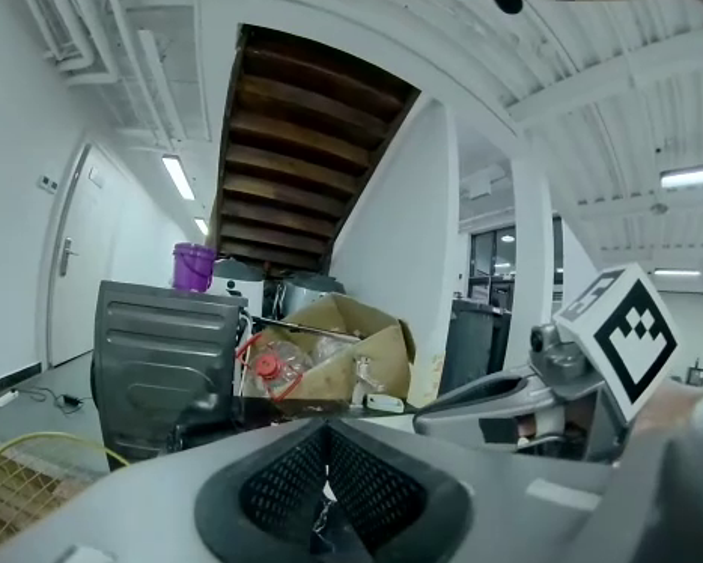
<question>Give the range difference of the spot at (353,197) relative to the spot at (529,253). I need it in metres.</question>
<answer>0.61</answer>
<question>How far away does the spot at (321,423) sit from the point where this was shot (metres)?</question>
<answer>0.09</answer>
<question>i need the depth for the spot at (267,151)
I need it in metres.</question>
<answer>1.77</answer>
<question>What's the distance from my viewpoint to the spot at (423,170) (metres)?</question>
<answer>1.57</answer>
